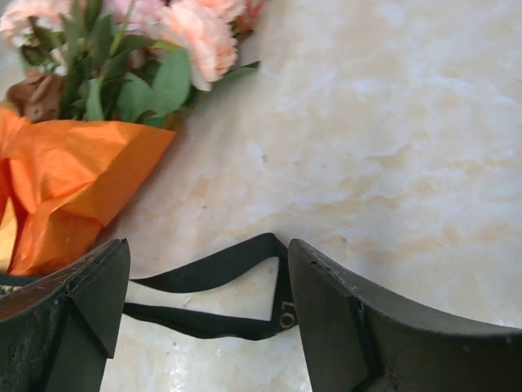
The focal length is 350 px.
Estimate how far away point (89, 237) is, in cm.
27.3
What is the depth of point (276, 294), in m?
0.231
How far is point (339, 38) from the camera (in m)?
0.261
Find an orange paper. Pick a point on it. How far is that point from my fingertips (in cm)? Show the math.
Where the fingertips would meet: pixel (206, 247), depth ≈ 14.9 cm
Orange paper: pixel (64, 169), depth ≈ 23.7 cm
Forward = object depth - fingertip depth = 23.7 - 14.9 = 8.8 cm
Right of the fingertips ≈ -9.8 cm
Down from the fingertips ≈ -4.0 cm
Total distance = sqrt(forward^2 + right^2 + down^2) = sqrt(8.8^2 + (-9.8)^2 + (-4.0)^2) = 13.8 cm
